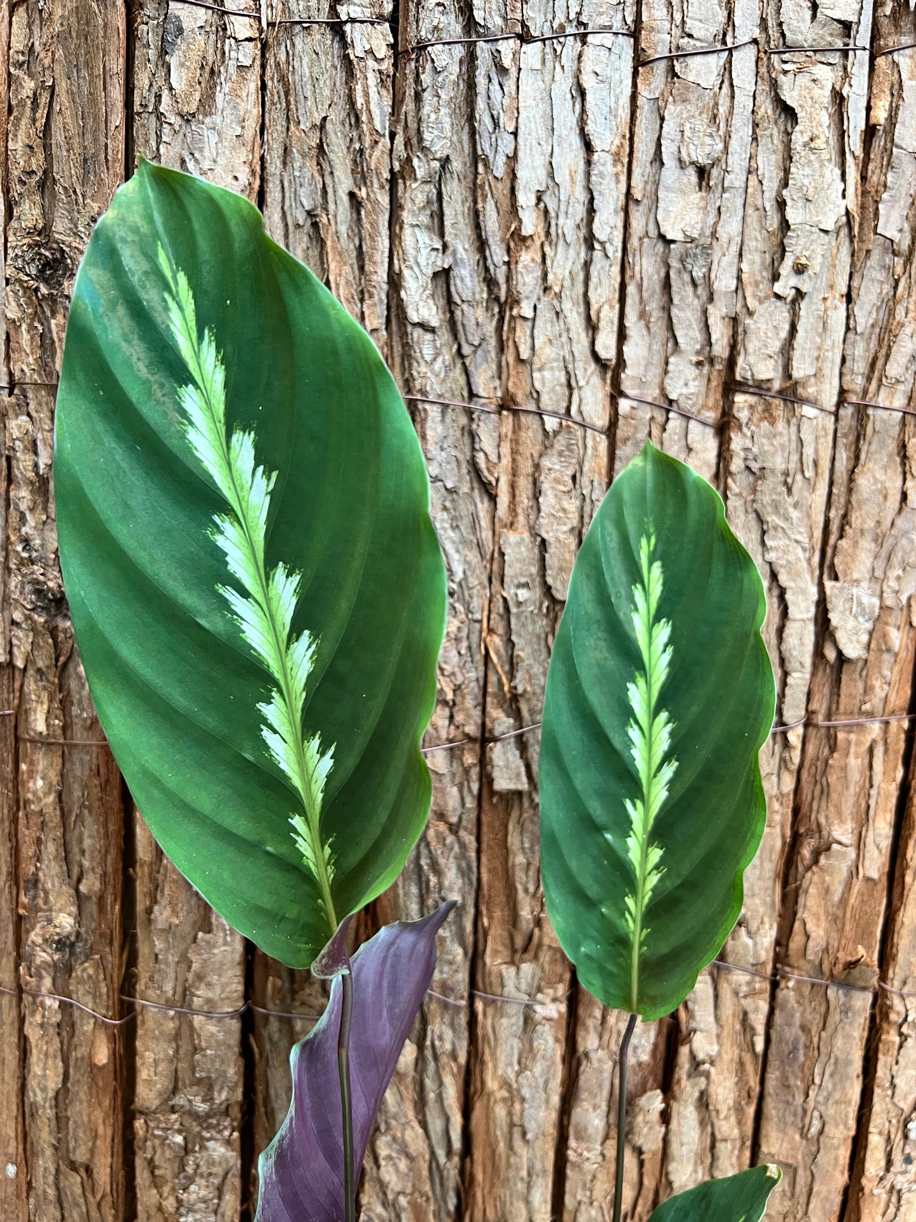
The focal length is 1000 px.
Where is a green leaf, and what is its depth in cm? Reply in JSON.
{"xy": [245, 560], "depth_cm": 26.2}
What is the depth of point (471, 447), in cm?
35.4
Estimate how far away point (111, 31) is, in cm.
34.0
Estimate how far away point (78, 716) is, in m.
0.365
